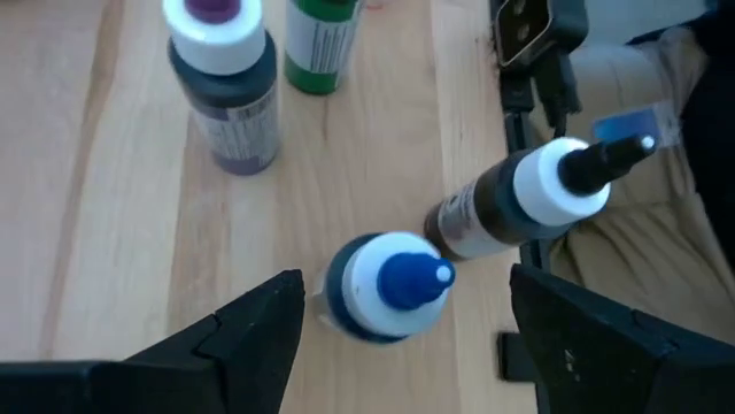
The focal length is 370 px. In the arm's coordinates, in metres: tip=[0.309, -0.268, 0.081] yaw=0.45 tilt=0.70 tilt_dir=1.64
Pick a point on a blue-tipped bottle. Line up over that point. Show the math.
Blue-tipped bottle: at (385, 283)
Where the gripper would land: (405, 276)
Error right in the picture ~ -0.011 m
Error up in the picture ~ -0.004 m
Picture right, in the arm's axes = (cos(yaw), sin(yaw)) = (cos(0.45), sin(0.45)) = (0.900, 0.435)
Picture up, in the arm's axes = (-sin(yaw), cos(yaw)) = (-0.435, 0.900)
Move = error right * picture right + error up * picture up = -0.011 * (0.900, 0.435) + (-0.004) * (-0.435, 0.900) = (-0.008, -0.008) m
Goal = tip + move = (0.309, -0.268) + (-0.008, -0.008) = (0.301, -0.276) m
Length of the move = sqrt((-0.008)**2 + (-0.008)**2) = 0.011 m
Lined up before the move (within 0.02 m)? 0.011 < 0.02, so yes
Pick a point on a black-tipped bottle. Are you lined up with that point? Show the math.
Black-tipped bottle: at (523, 200)
Where the gripper would land: (405, 276)
Error right in the picture ~ 0.043 m
Error up in the picture ~ 0.027 m
Picture right, in the arm's axes = (cos(yaw), sin(yaw)) = (cos(0.45), sin(0.45)) = (0.900, 0.435)
Picture up, in the arm's axes = (-sin(yaw), cos(yaw)) = (-0.435, 0.900)
Move = error right * picture right + error up * picture up = 0.043 * (0.900, 0.435) + 0.027 * (-0.435, 0.900) = (0.027, 0.043) m
Goal = tip + move = (0.309, -0.268) + (0.027, 0.043) = (0.336, -0.225) m
Length of the move = sqrt(0.027**2 + 0.043**2) = 0.051 m
Lined up (within 0.02 m)? 0.051 >= 0.02, so no
